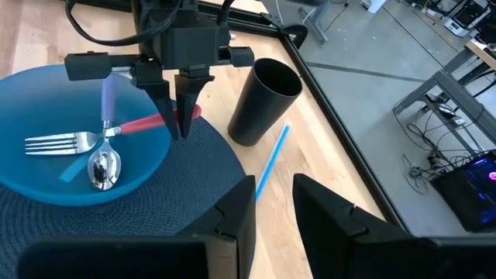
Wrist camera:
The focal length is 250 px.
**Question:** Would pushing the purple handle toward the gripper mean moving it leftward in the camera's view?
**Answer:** no

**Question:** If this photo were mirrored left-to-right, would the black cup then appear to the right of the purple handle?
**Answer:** no

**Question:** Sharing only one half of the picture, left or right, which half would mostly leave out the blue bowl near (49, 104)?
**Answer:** right

